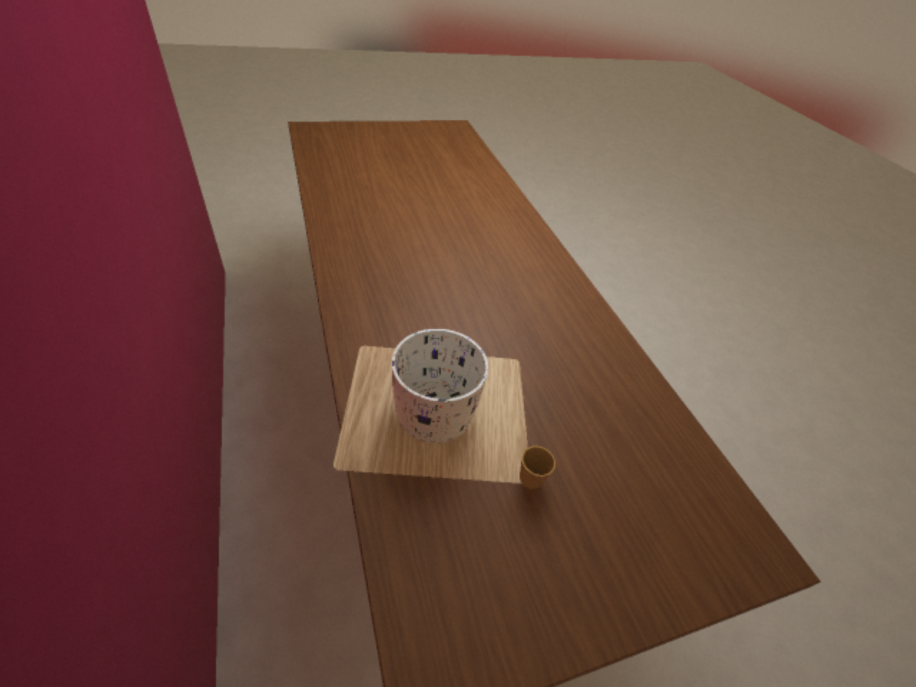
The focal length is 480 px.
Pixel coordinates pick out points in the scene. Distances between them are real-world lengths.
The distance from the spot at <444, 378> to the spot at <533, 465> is 23.4cm.
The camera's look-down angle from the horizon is 45 degrees.
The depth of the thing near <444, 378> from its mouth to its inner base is 12.9cm.
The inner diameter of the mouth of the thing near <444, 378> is 15.1cm.
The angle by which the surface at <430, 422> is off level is 86 degrees.
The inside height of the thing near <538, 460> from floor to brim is 5.3cm.
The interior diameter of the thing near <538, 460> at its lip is 5.0cm.
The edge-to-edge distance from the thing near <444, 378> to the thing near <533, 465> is 10.6cm.
